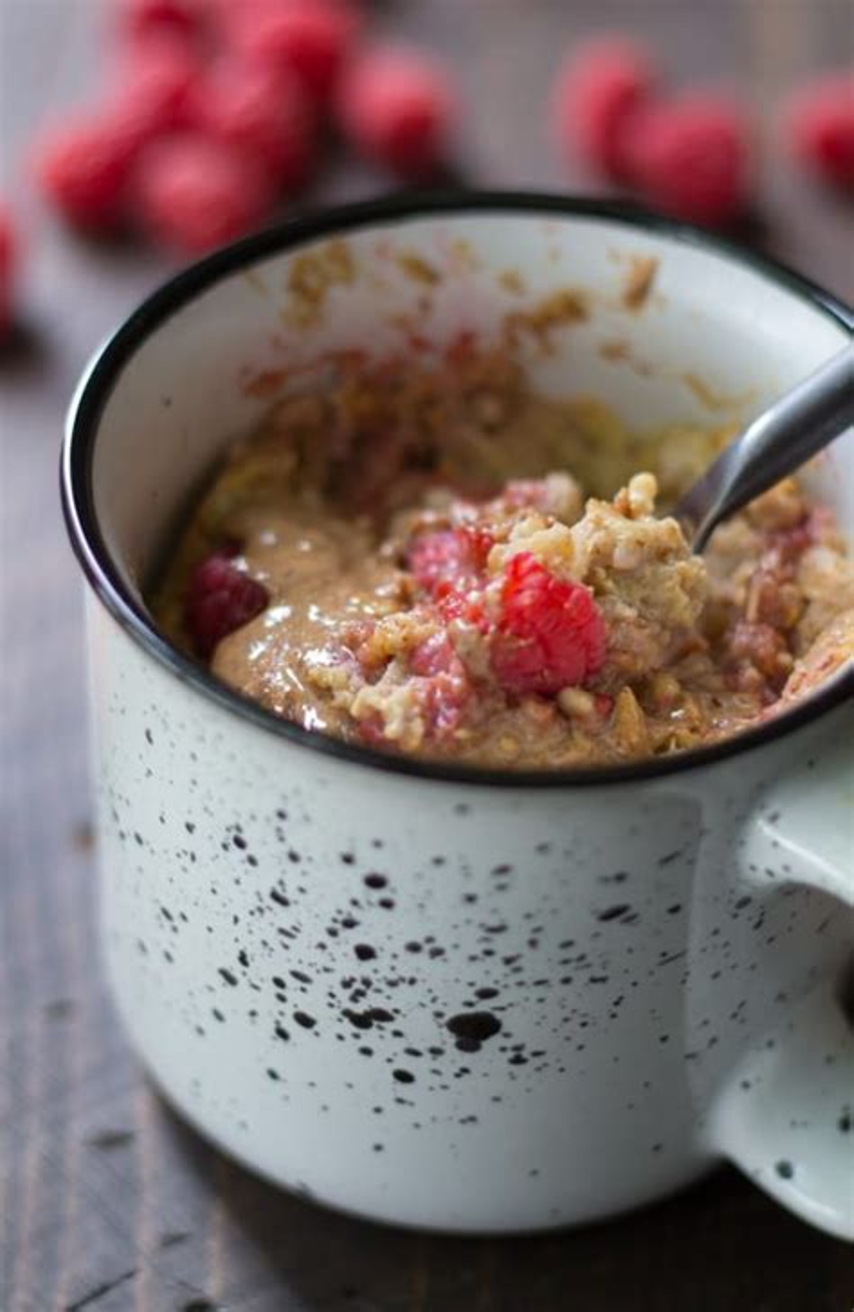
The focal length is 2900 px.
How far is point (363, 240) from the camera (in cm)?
33.1
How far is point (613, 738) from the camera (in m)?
0.293
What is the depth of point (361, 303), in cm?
33.6
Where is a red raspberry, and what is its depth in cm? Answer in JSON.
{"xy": [602, 100], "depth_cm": 44.7}
